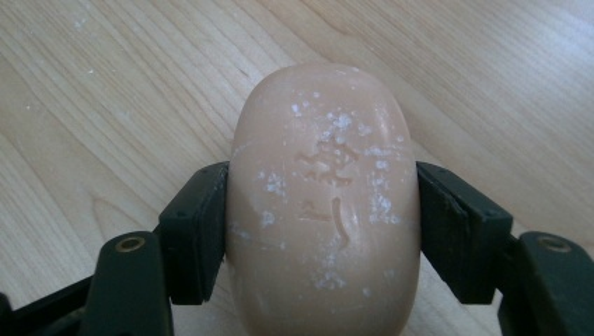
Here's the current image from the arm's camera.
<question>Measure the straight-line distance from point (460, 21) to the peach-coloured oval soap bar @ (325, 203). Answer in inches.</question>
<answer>5.0</answer>
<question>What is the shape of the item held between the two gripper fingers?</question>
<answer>It is an elongated oval with rounded edges.</answer>
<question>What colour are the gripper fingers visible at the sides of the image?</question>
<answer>The gripper fingers are black.</answer>
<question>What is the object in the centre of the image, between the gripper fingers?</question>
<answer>A bar of soap</answer>
